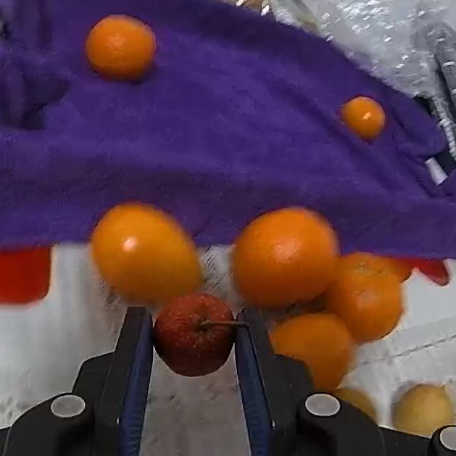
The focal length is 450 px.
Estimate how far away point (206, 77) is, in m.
0.294
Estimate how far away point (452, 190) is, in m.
0.302
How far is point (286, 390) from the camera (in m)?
0.084
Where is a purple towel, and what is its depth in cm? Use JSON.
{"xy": [19, 151], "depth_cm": 14.1}
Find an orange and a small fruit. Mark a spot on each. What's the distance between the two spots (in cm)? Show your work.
Orange: pixel (285, 255), depth ≈ 16.0 cm
Small fruit: pixel (317, 340), depth ≈ 14.6 cm
Gap in the image plane ≈ 3.0 cm
Depth gap = 16.0 − 14.6 = 1.4 cm
Straight-line distance = √(gap in the image plane² + depth gap²) = √(3.0² + 1.4²) = 3.3 cm
